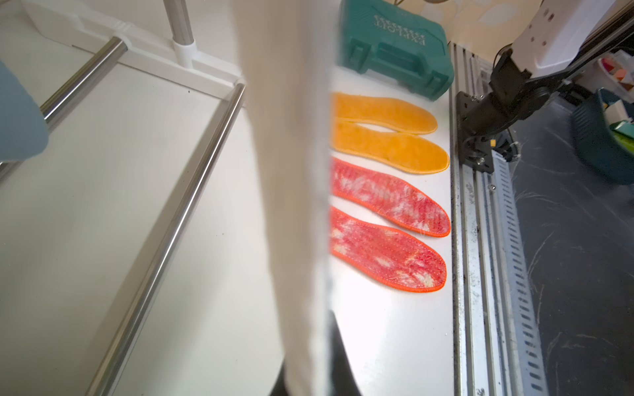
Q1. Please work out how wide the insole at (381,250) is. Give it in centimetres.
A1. 7.3 centimetres.

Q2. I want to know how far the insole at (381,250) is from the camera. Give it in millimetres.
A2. 291 millimetres.

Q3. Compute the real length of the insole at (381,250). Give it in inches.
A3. 6.6 inches.

